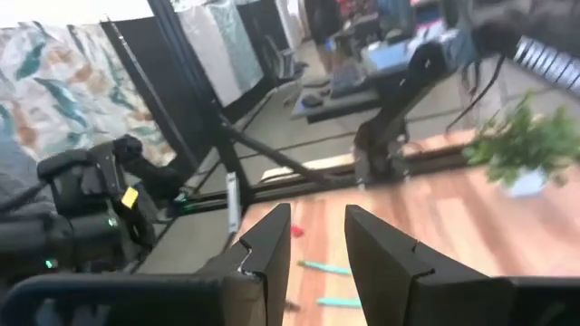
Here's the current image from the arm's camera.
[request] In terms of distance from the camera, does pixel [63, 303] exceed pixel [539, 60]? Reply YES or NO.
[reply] NO.
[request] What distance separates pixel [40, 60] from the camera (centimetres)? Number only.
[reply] 194.5
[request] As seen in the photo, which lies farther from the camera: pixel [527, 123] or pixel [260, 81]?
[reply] pixel [260, 81]
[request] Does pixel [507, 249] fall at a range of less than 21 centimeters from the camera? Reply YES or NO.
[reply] NO.
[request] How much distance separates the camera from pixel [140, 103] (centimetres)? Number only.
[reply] 273.8
